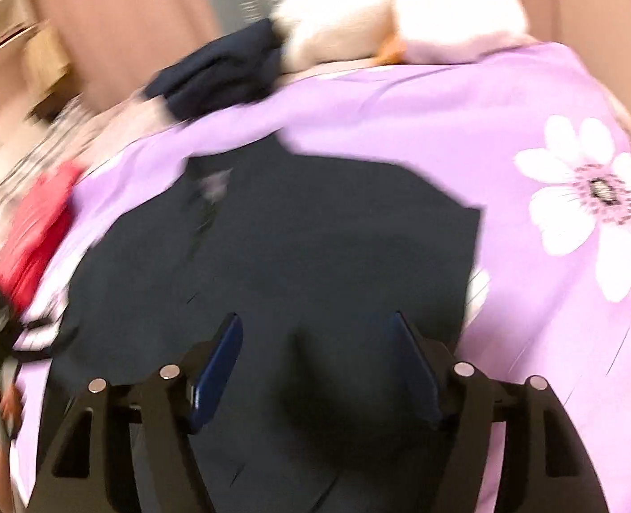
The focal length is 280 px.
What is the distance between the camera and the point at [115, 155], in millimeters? 502 mm
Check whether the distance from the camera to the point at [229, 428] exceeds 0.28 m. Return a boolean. false
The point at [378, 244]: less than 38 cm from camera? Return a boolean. true
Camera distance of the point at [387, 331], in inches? 6.8 in
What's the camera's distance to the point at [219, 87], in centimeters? 37.9 cm
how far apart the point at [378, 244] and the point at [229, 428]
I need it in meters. 0.179 m
